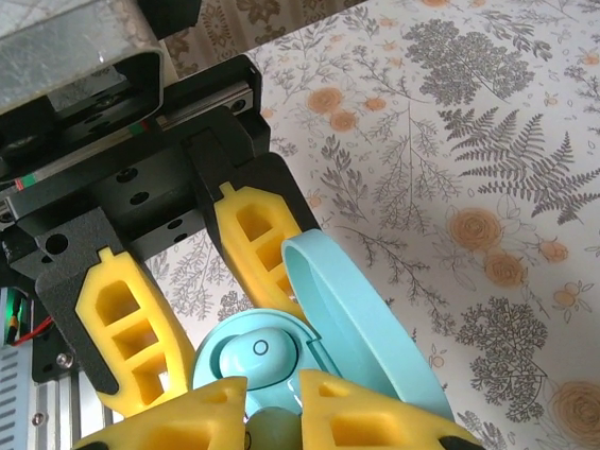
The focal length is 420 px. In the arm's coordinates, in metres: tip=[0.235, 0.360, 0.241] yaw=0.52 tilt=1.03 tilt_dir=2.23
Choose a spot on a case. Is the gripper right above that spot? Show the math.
Case: at (348, 310)
Spot straight below the gripper: (284, 405)
Offset right in the image ≈ 0.019 m
Offset up in the image ≈ 0.010 m
Image right, in the arm's axes = (cos(yaw), sin(yaw)) = (cos(0.52), sin(0.52)) = (0.868, 0.497)
Image up, in the arm's axes = (-sin(yaw), cos(yaw)) = (-0.497, 0.868)
Move = offset right × image right + offset up × image up = 0.019 × (0.868, 0.497) + 0.010 × (-0.497, 0.868) = (0.012, 0.018) m
New position = tip + move = (0.235, 0.360) + (0.012, 0.018) = (0.247, 0.378) m
Length of the move = √(0.012² + 0.018²) = 0.022 m
Lined up (within 0.02 m)? 0.022 ≥ 0.02, so no
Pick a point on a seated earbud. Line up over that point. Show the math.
Seated earbud: at (255, 359)
Spot straight below the gripper: (284, 405)
Offset right in the image ≈ -0.007 m
Offset up in the image ≈ 0.011 m
Image right, in the arm's axes = (cos(yaw), sin(yaw)) = (cos(0.52), sin(0.52)) = (0.868, 0.497)
Image up, in the arm's axes = (-sin(yaw), cos(yaw)) = (-0.497, 0.868)
Move = offset right × image right + offset up × image up = -0.007 × (0.868, 0.497) + 0.011 × (-0.497, 0.868) = (-0.012, 0.006) m
New position = tip + move = (0.235, 0.360) + (-0.012, 0.006) = (0.223, 0.366) m
Length of the move = √((-0.012)² + 0.006²) = 0.013 m
Already lined up (within 0.02 m)? 0.013 < 0.02, so yes
